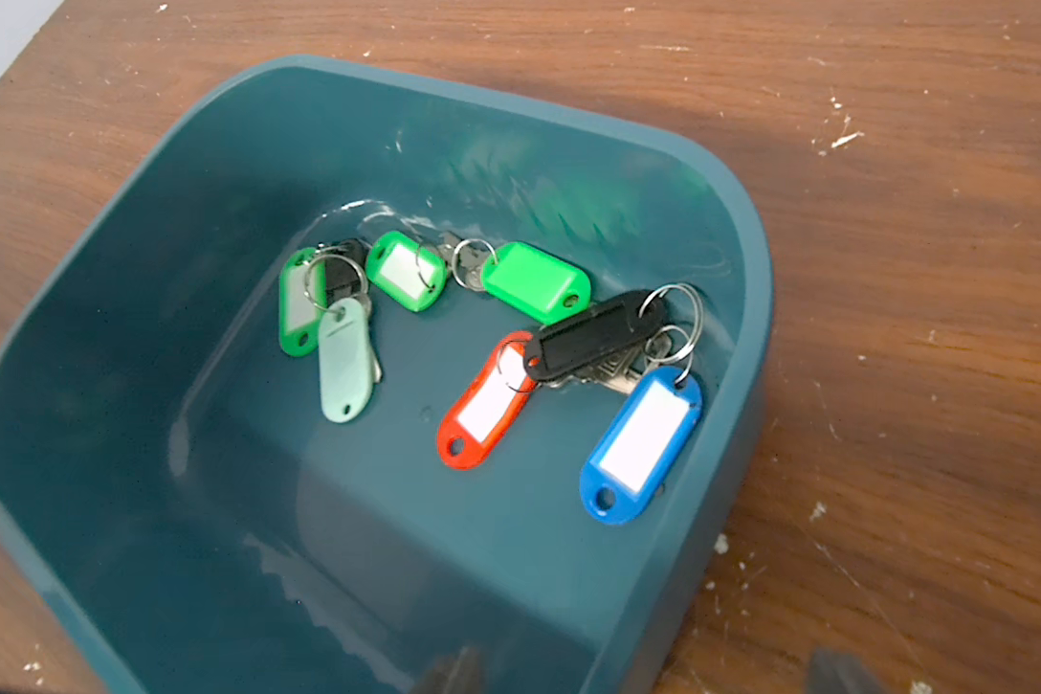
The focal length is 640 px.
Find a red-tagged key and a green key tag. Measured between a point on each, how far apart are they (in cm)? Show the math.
Red-tagged key: pixel (481, 416), depth: about 21.9 cm
Green key tag: pixel (405, 265), depth: about 25.7 cm
Offset in the image plane: about 6.4 cm
Depth offset = 25.7 - 21.9 = 3.8 cm
Total distance = sqrt(offset in the image plane^2 + depth offset^2) = sqrt(6.4^2 + 3.8^2) = 7.4 cm
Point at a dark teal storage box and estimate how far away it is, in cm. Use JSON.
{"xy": [264, 556], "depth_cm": 22.9}
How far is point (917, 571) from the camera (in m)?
0.162
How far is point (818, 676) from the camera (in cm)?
8.3
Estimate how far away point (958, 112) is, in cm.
21.7
